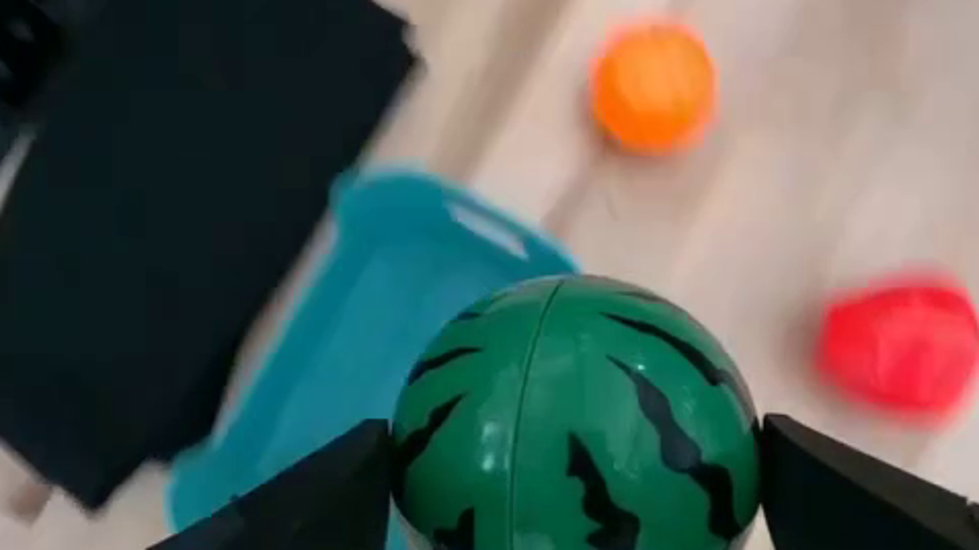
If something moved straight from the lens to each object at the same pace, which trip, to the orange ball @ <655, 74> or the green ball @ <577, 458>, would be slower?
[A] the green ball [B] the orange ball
B

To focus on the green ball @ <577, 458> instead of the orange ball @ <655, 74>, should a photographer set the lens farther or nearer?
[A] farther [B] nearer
B

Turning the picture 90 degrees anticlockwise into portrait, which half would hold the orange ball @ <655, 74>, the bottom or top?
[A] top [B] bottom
A

